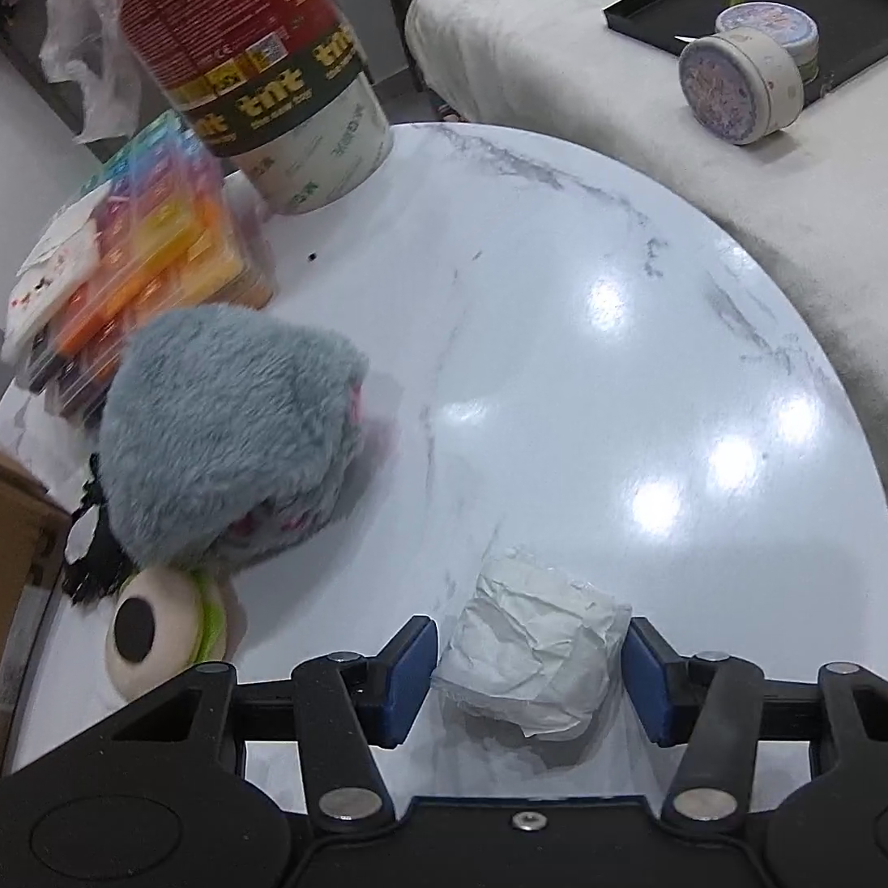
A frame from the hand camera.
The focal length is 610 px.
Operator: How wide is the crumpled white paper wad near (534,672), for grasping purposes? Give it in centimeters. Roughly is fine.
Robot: 4
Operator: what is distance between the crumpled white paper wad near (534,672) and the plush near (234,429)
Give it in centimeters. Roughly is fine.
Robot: 11
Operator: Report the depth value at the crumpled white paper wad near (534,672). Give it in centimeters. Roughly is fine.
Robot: 13
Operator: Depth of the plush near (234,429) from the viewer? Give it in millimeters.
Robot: 158
